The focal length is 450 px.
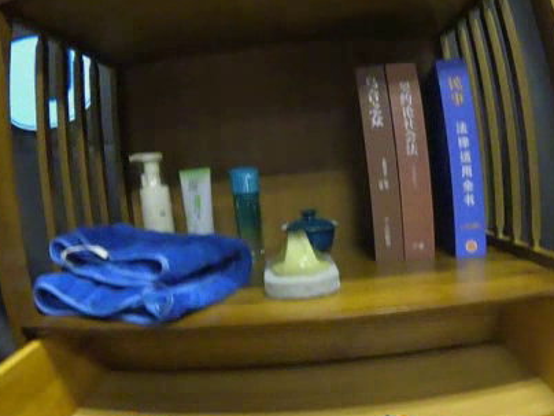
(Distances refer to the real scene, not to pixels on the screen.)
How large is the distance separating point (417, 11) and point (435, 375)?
518mm

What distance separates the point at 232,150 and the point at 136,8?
30.6 cm

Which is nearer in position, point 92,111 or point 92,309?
point 92,309

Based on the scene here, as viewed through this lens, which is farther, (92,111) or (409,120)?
(92,111)

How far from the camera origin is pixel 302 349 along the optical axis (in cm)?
47.8

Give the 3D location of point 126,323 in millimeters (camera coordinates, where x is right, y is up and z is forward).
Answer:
(-131, -113, 363)

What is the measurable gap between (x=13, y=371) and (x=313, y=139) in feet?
1.791

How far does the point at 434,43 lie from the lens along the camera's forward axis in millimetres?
659

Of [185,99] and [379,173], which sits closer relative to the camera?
[379,173]

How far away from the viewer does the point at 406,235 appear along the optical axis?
1.716 ft

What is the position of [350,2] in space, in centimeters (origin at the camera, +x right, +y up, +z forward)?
(9.1, 29.7, 50.3)

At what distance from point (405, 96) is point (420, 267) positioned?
230 millimetres

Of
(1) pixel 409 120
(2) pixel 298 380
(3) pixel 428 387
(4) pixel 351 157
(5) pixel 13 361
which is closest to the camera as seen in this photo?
(5) pixel 13 361

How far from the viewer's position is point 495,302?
1.089 ft

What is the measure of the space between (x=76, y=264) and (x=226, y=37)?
419mm

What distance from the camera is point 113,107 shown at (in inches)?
26.58

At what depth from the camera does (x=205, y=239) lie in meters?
0.468

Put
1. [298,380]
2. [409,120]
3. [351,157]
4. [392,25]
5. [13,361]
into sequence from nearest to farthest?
[13,361]
[298,380]
[409,120]
[392,25]
[351,157]

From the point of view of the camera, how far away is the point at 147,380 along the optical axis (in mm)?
465

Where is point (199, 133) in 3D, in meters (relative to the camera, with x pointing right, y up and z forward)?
(-0.122, 0.137, 0.700)

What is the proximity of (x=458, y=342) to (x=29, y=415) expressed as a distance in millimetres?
464

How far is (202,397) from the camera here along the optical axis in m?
0.424

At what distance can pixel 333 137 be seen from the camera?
684 millimetres
